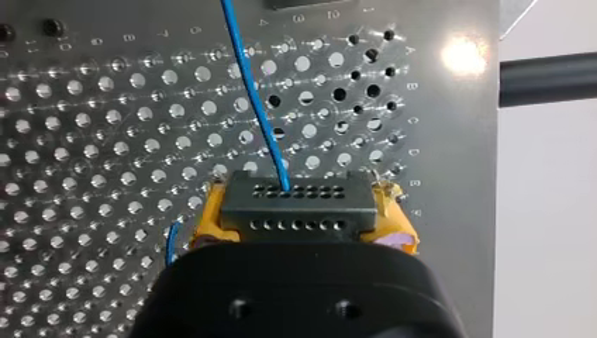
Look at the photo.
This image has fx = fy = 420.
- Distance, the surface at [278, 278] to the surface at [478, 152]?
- 23.8cm
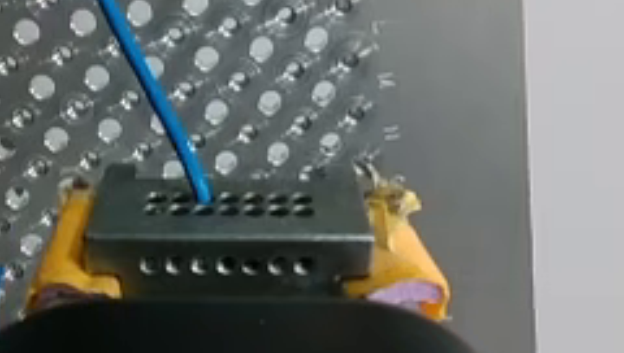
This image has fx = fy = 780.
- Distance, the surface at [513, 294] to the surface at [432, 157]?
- 7.9cm
